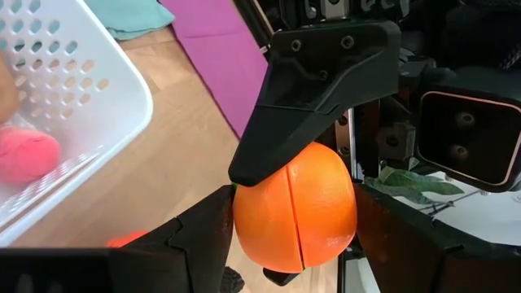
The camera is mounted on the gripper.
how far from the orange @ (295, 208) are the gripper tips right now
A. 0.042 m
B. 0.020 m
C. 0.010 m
B. 0.020 m
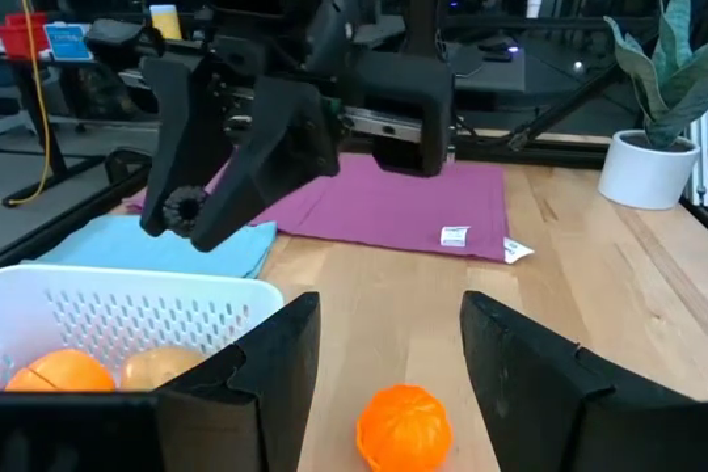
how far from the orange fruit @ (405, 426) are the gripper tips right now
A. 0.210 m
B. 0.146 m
B. 0.146 m
